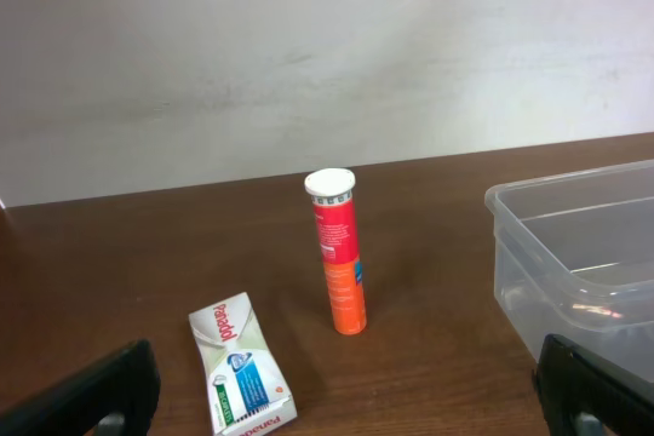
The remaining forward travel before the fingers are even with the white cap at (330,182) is 0.180 meters.
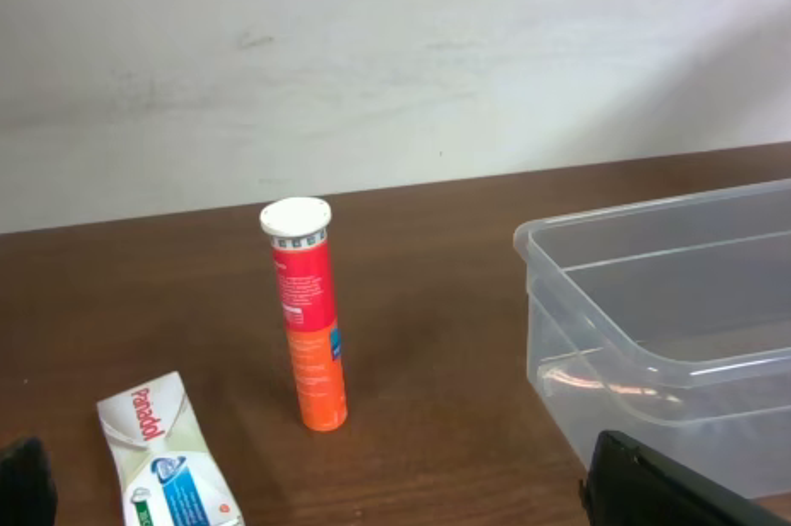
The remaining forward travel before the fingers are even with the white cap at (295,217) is 0.180 meters.
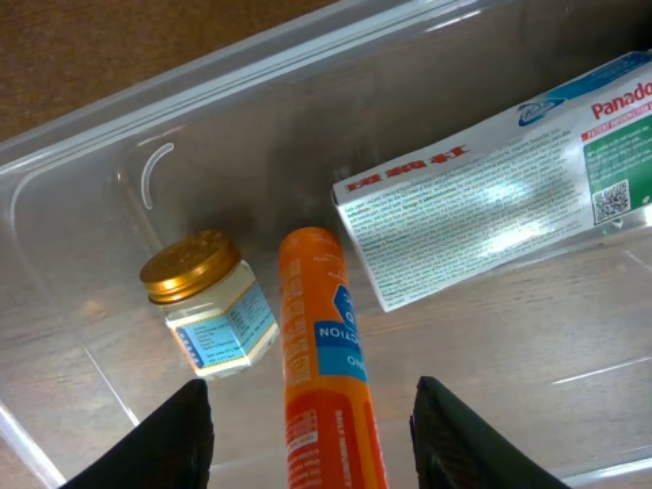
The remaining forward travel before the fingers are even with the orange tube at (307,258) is 0.079 meters.
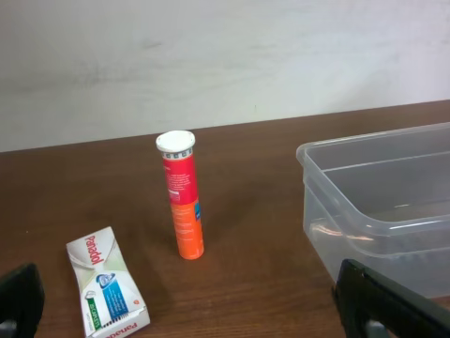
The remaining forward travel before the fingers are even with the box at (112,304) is 0.105 meters.
